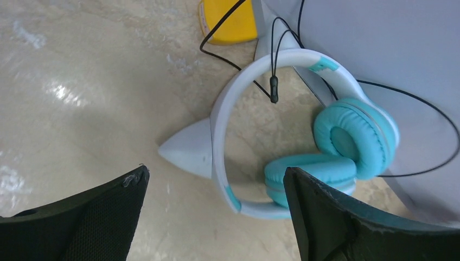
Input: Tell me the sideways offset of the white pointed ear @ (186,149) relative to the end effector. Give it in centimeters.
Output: Left 3.1 centimeters
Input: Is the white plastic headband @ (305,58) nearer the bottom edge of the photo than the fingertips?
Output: No
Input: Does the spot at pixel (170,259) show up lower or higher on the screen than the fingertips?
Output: Lower
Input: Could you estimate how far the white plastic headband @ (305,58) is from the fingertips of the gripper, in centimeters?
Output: 13.9 centimeters
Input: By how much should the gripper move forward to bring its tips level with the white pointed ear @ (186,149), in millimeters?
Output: 38 millimeters
